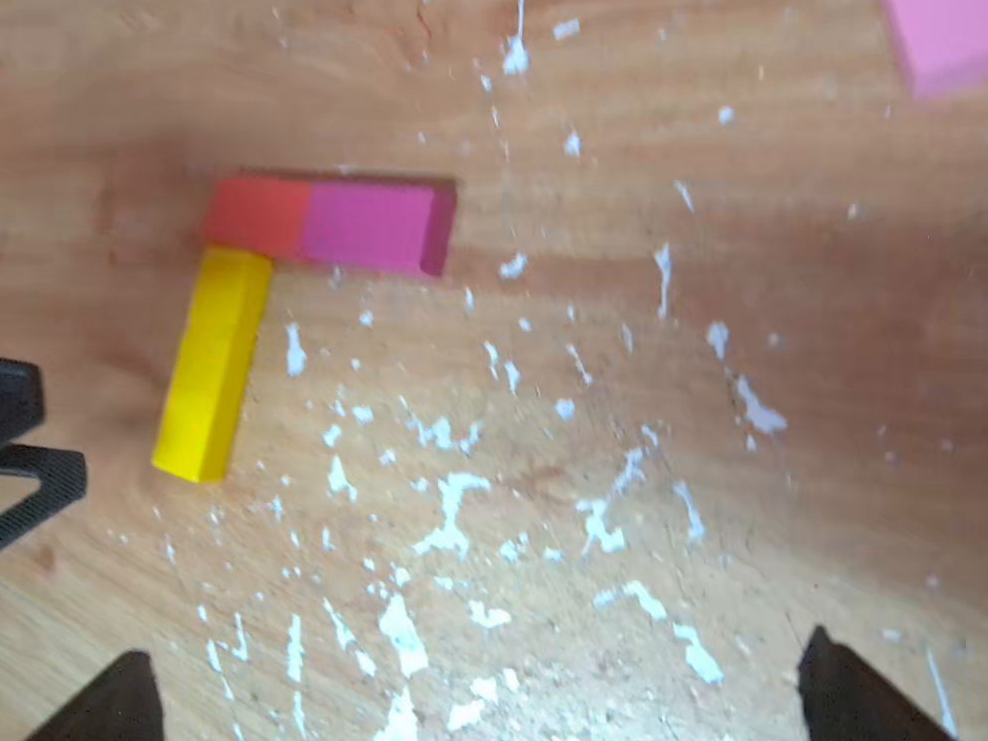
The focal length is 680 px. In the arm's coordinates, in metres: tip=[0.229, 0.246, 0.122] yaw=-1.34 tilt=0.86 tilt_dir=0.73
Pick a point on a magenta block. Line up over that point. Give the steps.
Magenta block: pixel (378, 226)
Where the gripper would land: (679, 595)
Offset right in the picture ≈ -0.100 m
Offset up in the picture ≈ 0.116 m
Picture right, in the arm's axes = (cos(yaw), sin(yaw)) = (cos(-1.34), sin(-1.34)) = (0.229, -0.973)
Picture up, in the arm's axes = (-sin(yaw), cos(yaw)) = (0.973, 0.229)
Move = offset right * picture right + offset up * picture up = -0.100 * (0.229, -0.973) + 0.116 * (0.973, 0.229) = (0.090, 0.124) m
Target = tip + move = (0.229, 0.246) + (0.090, 0.124) = (0.319, 0.370) m
Length of the move = sqrt(0.090^2 + 0.124^2) = 0.153 m
Lined up before moving (within 0.02 m)? 0.153 >= 0.02, so no
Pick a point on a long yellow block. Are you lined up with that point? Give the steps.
Long yellow block: pixel (232, 280)
Where the gripper would land: (679, 595)
Offset right in the picture ≈ -0.179 m
Offset up in the picture ≈ 0.107 m
Picture right, in the arm's axes = (cos(yaw), sin(yaw)) = (cos(-1.34), sin(-1.34)) = (0.229, -0.973)
Picture up, in the arm's axes = (-sin(yaw), cos(yaw)) = (0.973, 0.229)
Move = offset right * picture right + offset up * picture up = -0.179 * (0.229, -0.973) + 0.107 * (0.973, 0.229) = (0.063, 0.199) m
Target = tip + move = (0.229, 0.246) + (0.063, 0.199) = (0.292, 0.445) m
Length of the move = sqrt(0.063^2 + 0.199^2) = 0.209 m
Lined up (within 0.02 m)? 0.209 >= 0.02, so no
